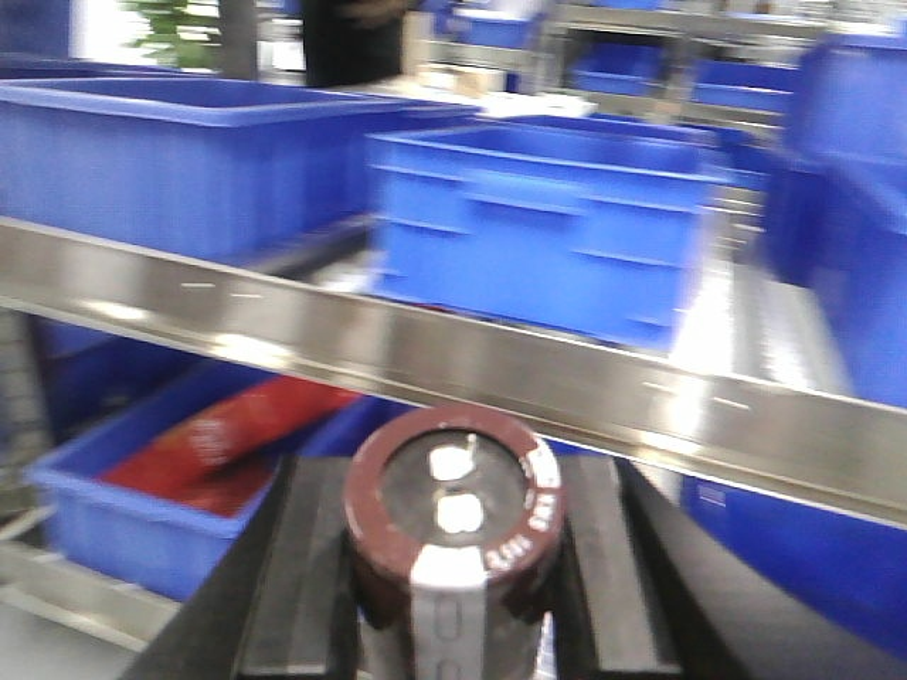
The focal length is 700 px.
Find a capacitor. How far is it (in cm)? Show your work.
Position in the image: (451, 495)
Endpoints: (352, 542), (559, 542)
Size in the image = 559 − 352 = 207 px
Real size ≈ 2.8 cm
Distance from the camera = focal length × real size / size in the image = 700 × 2.8 / 207 = 9.5 cm
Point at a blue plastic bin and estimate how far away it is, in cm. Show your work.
Position in the image: (525, 223)
Endpoints: (380, 202), (701, 250)
Size in the image = √((701 − 380)² + (250 − 202)²) = 325 px
Real size ≈ 30.5 cm
Distance from the camera = focal length × real size / size in the image = 700 × 30.5 / 325 = 65.7 cm
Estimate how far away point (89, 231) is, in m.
0.773
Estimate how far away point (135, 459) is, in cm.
118.1
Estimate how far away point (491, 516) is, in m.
0.098
